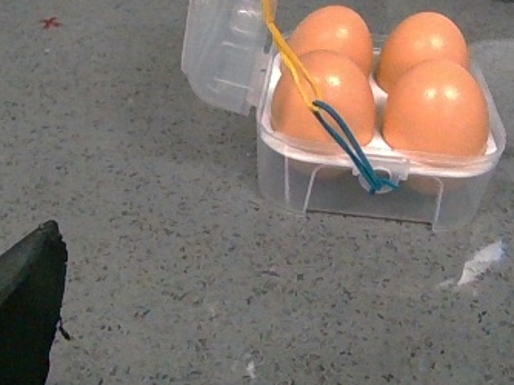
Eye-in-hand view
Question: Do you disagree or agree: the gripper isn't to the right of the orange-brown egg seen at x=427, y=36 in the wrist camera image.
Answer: agree

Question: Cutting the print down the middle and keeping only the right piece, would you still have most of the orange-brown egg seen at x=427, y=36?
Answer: yes

